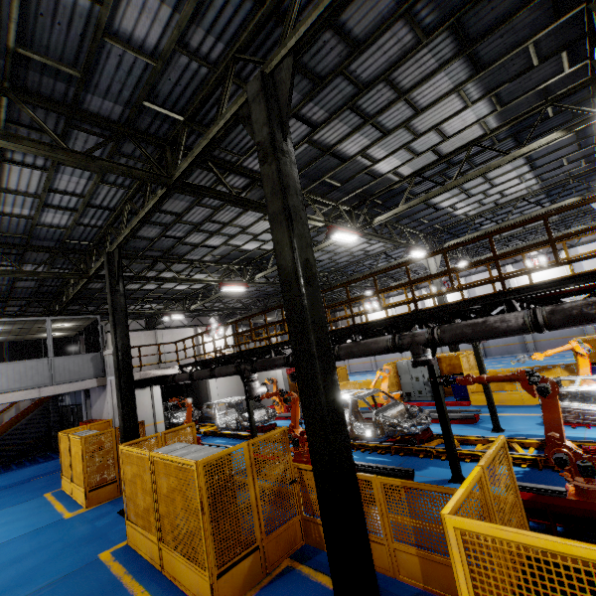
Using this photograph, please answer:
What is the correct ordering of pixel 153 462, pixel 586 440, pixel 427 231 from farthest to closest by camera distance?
pixel 427 231 → pixel 586 440 → pixel 153 462

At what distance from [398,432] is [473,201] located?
11315 mm

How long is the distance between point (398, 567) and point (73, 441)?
11785 millimetres

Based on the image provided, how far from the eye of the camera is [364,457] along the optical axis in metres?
10.2

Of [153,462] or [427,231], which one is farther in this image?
[427,231]

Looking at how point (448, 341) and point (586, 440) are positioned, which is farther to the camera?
point (586, 440)

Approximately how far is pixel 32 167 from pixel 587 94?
47.8ft

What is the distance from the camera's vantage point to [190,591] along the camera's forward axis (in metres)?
5.32

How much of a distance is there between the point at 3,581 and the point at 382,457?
963 centimetres

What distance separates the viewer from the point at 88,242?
12.1 meters

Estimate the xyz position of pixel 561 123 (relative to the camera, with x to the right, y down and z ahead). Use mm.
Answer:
(8204, -5415, 9926)

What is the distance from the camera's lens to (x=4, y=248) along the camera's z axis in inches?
440

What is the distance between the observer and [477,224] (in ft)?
61.8

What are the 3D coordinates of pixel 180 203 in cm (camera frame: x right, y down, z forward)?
(-388, -312, 1060)

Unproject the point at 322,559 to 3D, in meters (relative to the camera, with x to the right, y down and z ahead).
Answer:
(0.44, 4.69, 5.59)

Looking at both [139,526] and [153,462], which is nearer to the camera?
[153,462]

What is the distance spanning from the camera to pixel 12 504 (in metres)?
12.1

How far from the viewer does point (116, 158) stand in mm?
8014

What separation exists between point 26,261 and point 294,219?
538 inches

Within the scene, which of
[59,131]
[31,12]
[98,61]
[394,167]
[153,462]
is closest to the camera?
[31,12]

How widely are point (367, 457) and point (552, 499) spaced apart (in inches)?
225

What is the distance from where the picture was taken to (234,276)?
20.5 metres

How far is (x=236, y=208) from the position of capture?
1161cm
